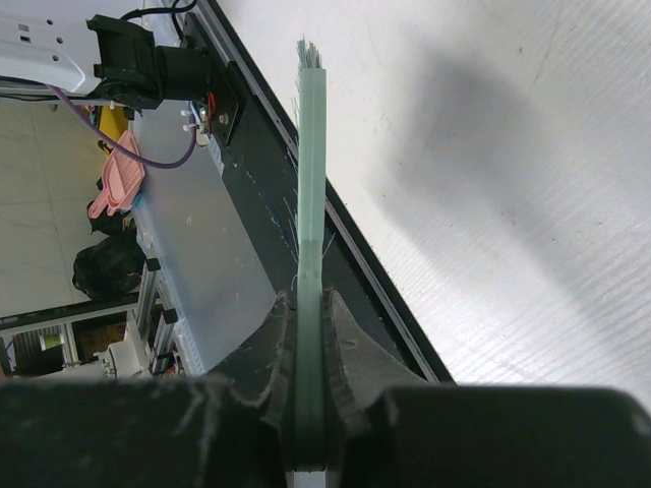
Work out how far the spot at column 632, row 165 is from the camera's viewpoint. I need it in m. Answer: Roughly 0.202 m from the viewpoint.
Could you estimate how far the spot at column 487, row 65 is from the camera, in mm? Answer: Roughly 252 mm.
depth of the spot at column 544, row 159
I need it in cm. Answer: About 23.3 cm.
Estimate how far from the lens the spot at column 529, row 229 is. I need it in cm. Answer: About 24.5 cm from the camera.
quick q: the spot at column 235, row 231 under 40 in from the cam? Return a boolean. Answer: True
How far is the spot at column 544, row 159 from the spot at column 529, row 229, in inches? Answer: Approximately 1.5 in.
